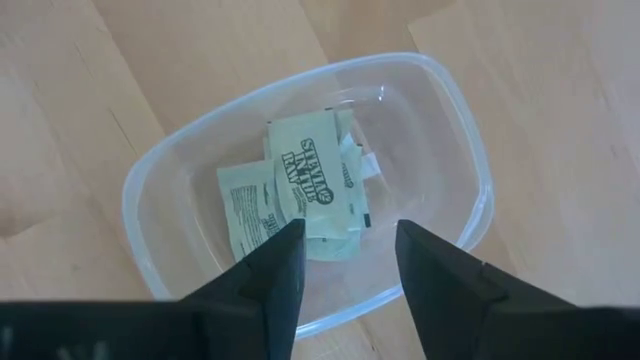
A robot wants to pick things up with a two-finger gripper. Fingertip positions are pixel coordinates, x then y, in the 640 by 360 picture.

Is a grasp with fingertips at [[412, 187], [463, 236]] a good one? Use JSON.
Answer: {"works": true}

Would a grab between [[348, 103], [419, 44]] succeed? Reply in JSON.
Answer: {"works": true}

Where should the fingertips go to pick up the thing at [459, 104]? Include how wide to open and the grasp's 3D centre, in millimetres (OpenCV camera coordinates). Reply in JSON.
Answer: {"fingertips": [[395, 146], [461, 73]], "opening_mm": 51, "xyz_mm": [55, -36, 164]}

